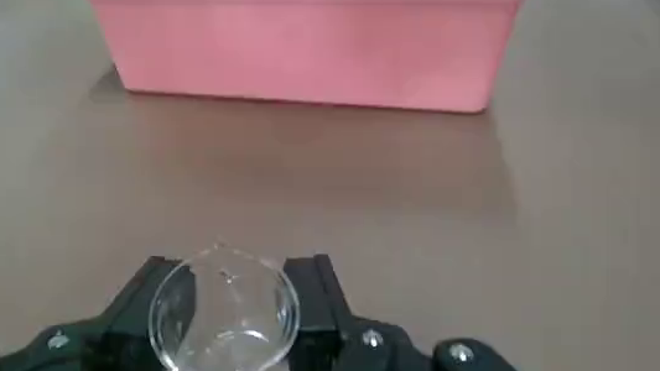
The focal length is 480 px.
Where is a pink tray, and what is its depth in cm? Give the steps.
Location: (380, 6)
Endpoints: (94, 8), (516, 8)
Apparent size = 516 − 94 = 422 px
Real size ≈ 30.0 cm
Distance = focal length × real size ÷ apparent size = 480 × 30.0 ÷ 422 = 34.1 cm
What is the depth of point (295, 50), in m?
0.35
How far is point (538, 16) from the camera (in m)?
0.49
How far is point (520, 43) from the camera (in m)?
0.45
